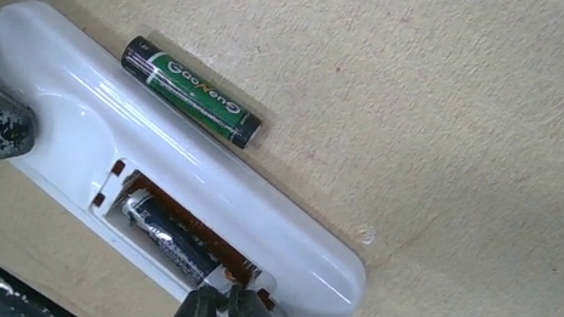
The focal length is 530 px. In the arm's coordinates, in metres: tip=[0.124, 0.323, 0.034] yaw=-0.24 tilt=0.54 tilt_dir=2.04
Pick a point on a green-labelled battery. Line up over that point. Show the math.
Green-labelled battery: pixel (183, 88)
Where the gripper would land: (251, 252)
Gap right in the image ≈ -0.016 m
Gap up in the image ≈ 0.054 m
Image right, in the arm's axes = (cos(yaw), sin(yaw)) = (cos(-0.24), sin(-0.24)) = (0.971, -0.238)
Image up, in the arm's axes = (-sin(yaw), cos(yaw)) = (0.238, 0.971)
Move = gap right × image right + gap up × image up = -0.016 × (0.971, -0.238) + 0.054 × (0.238, 0.971) = (-0.003, 0.056) m
Goal = tip + move = (0.124, 0.323) + (-0.003, 0.056) = (0.121, 0.379) m
Distance to move = √((-0.003)² + 0.056²) = 0.056 m
Already lined up (within 0.02 m)? 0.056 ≥ 0.02, so no
